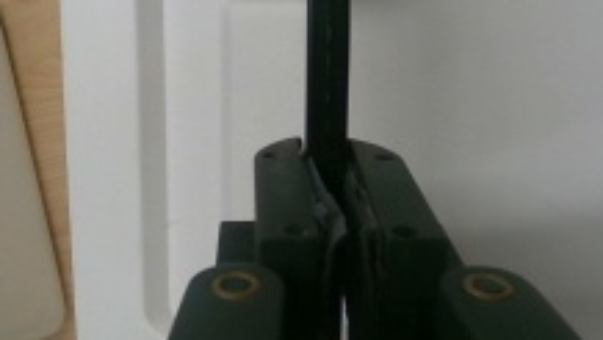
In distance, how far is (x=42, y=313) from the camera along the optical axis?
327 millimetres

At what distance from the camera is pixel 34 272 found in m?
0.330

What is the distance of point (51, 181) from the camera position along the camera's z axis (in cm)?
35.1

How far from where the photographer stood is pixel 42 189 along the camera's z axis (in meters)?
0.355

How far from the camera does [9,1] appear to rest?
1.197 feet

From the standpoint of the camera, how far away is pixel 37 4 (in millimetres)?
349

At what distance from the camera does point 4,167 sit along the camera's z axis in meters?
0.334

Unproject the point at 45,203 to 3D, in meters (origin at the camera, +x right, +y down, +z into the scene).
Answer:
(-0.154, 0.020, 0.354)

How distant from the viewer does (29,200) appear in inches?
13.44

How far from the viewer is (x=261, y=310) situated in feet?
0.224

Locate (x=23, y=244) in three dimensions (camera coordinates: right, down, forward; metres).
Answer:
(-0.156, 0.042, 0.329)

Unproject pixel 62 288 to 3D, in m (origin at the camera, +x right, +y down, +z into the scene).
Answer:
(-0.141, 0.070, 0.348)
